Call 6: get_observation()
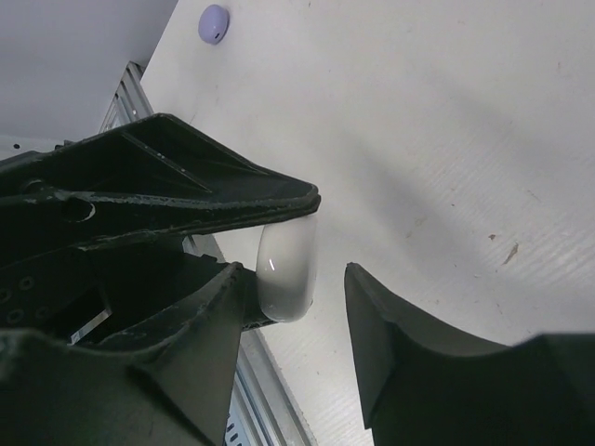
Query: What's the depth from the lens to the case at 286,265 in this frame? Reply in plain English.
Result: I'd estimate 132 mm.
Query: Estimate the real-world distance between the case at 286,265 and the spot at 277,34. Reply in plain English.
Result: Straight line: 364 mm.
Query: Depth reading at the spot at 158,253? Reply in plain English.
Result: 181 mm from the camera.
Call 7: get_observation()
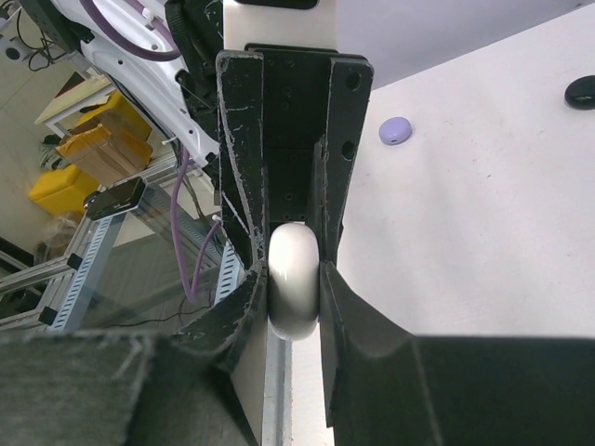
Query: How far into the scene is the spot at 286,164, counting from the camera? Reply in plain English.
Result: The camera is 202 mm from the spot at 286,164.
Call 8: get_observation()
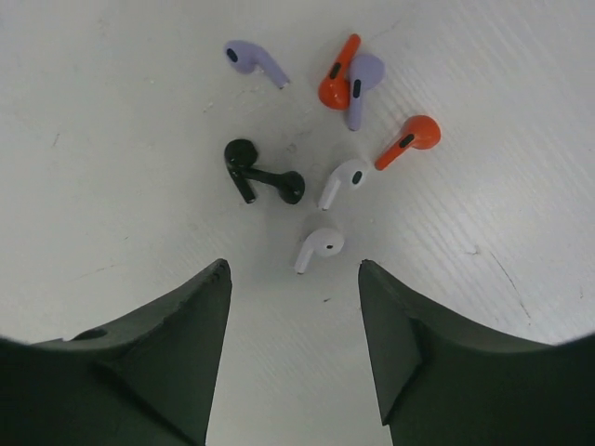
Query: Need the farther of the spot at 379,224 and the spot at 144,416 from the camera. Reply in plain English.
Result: The more distant is the spot at 379,224.
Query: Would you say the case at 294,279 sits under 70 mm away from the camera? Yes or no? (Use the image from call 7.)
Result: no
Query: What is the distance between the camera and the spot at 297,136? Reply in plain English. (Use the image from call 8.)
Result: Around 180 mm.
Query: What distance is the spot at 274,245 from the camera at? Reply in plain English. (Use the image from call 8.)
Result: 199 mm.
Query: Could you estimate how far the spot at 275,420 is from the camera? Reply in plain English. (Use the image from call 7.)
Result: Somewhere near 381 mm.
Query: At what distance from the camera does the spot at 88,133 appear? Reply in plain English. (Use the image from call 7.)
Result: 811 mm.
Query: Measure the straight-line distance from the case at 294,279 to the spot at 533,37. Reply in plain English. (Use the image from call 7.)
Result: That's roughly 660 mm.
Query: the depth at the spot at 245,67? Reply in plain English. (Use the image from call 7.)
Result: Estimated at 162 mm.
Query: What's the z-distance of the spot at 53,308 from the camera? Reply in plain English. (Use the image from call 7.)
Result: About 696 mm.
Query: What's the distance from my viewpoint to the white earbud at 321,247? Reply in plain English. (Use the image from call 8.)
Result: The camera is 195 mm from the white earbud at 321,247.
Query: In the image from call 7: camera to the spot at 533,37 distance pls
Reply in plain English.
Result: The camera is 571 mm from the spot at 533,37.
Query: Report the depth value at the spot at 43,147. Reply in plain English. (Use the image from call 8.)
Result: Roughly 202 mm from the viewpoint.
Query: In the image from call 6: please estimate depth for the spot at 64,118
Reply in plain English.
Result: It's 704 mm away.
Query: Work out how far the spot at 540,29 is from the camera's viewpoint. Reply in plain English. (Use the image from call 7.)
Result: That's 576 mm.
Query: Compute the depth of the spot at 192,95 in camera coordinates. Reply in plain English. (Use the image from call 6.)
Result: I'd estimate 517 mm.
